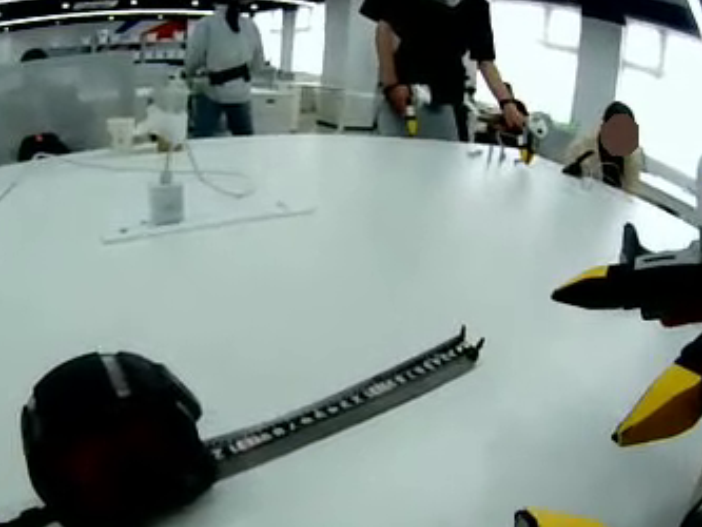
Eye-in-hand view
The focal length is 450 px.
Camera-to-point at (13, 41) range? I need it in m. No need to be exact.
4.34 m, roughly.
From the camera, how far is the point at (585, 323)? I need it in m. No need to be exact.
Its depth is about 0.48 m.
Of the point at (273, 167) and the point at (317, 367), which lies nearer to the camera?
It's the point at (317, 367).
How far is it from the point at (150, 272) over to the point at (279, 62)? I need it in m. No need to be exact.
Around 6.65 m, point to point.
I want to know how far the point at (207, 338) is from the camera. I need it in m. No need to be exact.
It's about 0.35 m away.
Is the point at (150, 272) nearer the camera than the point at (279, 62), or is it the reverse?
The point at (150, 272), I think.
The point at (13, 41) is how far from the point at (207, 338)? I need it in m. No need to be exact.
My estimate is 6.81 m.
